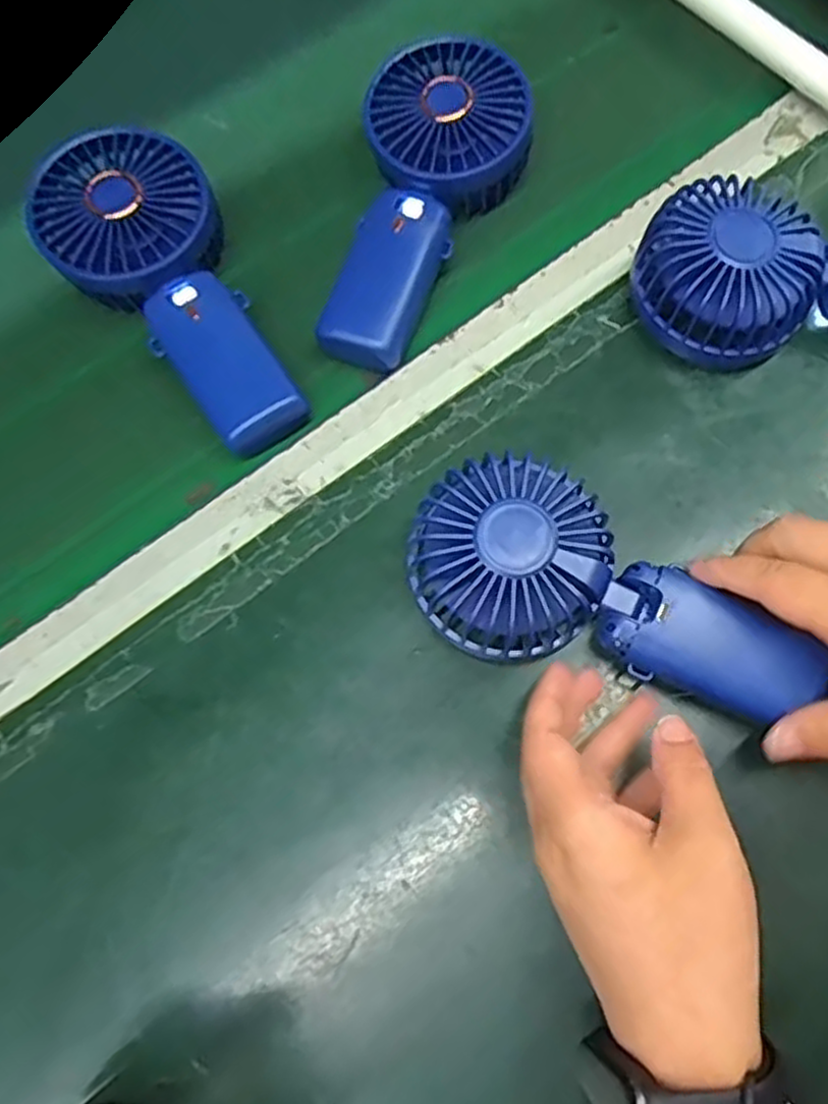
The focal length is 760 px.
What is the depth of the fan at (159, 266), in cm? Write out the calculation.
Endpoints: (50, 154), (308, 420)
Physical span ≈ 18.8 cm
Span in the image = √((308 − 50)² + (420 − 154)²) = 371 px
Distance from the camera = focal length × physical span / span in the image = 760 × 18.8 / 371 = 38.5 cm
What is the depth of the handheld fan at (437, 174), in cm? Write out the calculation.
Endpoints: (458, 36), (387, 374)
Physical span ≈ 18.2 cm
Span in the image = √((458 − 387)² + (374 − 36)²) = 345 px
Distance from the camera = focal length × physical span / span in the image = 760 × 18.2 / 345 = 40.1 cm
